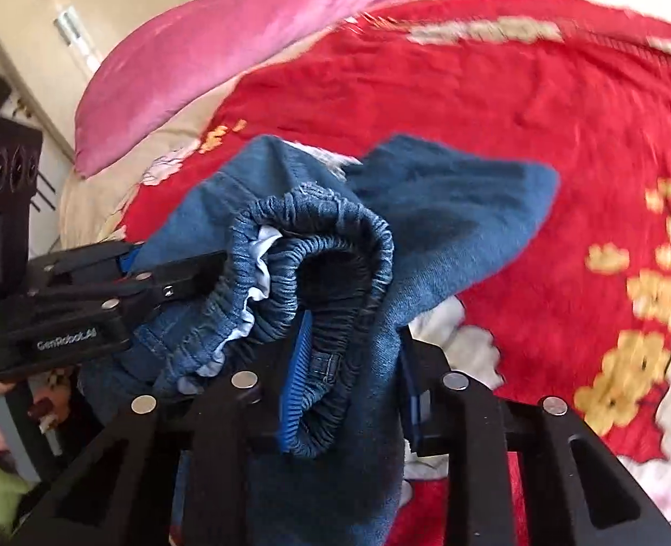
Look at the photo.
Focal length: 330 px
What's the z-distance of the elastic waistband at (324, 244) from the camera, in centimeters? 11.2 cm
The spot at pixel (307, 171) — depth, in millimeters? 162 mm
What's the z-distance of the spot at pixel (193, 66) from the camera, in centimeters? 53.9 cm
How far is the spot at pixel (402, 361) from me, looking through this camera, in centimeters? 9.2 cm
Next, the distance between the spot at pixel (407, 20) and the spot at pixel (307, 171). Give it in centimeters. 42.8 cm
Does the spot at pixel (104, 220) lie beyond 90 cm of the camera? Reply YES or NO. NO
